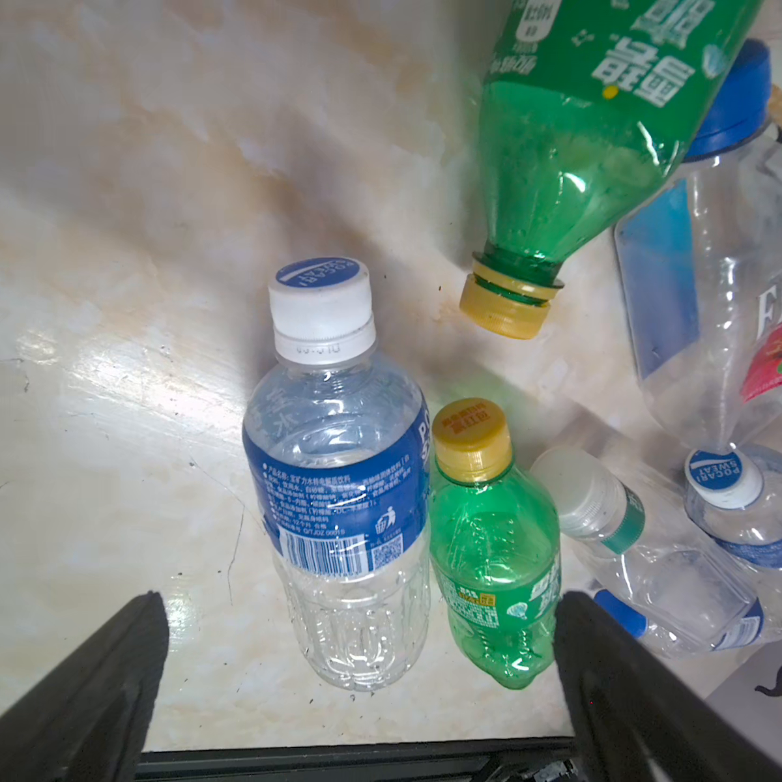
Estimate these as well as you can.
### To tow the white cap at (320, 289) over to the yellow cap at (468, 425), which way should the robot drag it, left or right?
Right.

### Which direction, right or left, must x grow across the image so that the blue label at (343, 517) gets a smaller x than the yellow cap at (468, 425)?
Right.

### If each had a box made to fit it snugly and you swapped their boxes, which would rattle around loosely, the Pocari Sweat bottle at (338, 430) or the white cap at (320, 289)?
The white cap.

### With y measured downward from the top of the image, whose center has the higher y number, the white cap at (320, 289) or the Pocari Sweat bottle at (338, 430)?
The Pocari Sweat bottle.

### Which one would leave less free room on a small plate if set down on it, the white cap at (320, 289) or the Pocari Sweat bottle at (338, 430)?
The Pocari Sweat bottle.

